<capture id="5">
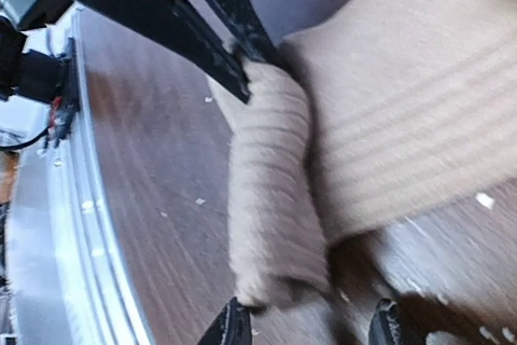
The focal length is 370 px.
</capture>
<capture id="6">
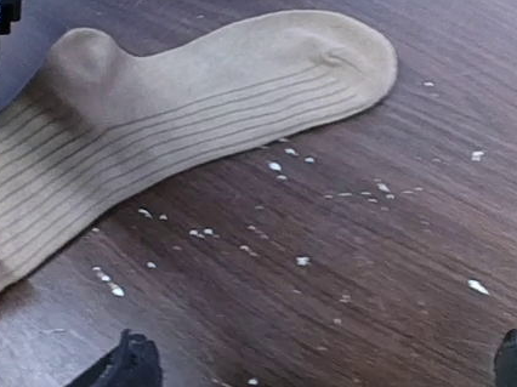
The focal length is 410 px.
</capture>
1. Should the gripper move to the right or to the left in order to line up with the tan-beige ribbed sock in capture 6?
Left.
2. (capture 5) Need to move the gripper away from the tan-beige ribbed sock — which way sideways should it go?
Left.
